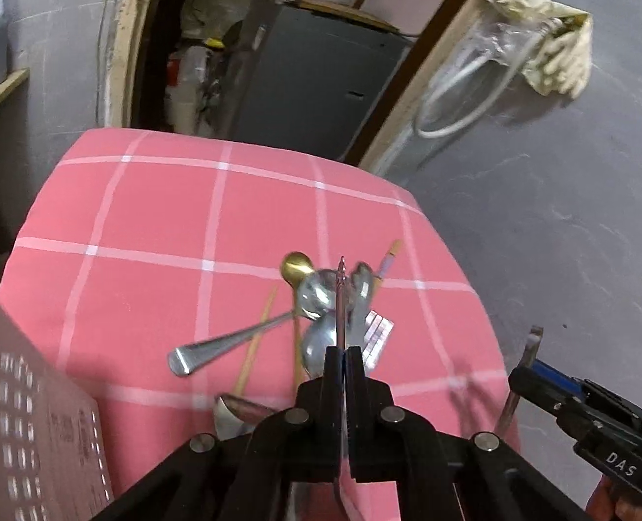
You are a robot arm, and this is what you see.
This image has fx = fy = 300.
**Question:** The surface at column 199, row 87 — depth? Round it.
**Answer:** Its depth is about 123 cm.

**Question:** What's the distance from my viewpoint to the surface at column 166, row 364? Round it.
**Answer:** Around 17 cm.

**Question:** Say which is nearer to the lens: the surface at column 128, row 140 or the surface at column 404, row 93.
**Answer:** The surface at column 128, row 140 is nearer.

**Question:** Looking at this photo, what's the depth of the surface at column 460, row 255? Round it.
**Answer:** 72 cm from the camera.

**Question:** What's the range from the camera to the surface at column 153, row 297? Round it.
**Answer:** 20 cm, roughly.

**Question:** In this picture, how far from the camera is the surface at column 511, row 86? Round it.
**Answer:** Roughly 54 cm.

**Question:** What distance is there between the surface at column 404, row 93 and the surface at column 511, row 86? Round it.
**Answer:** Straight line: 28 cm.

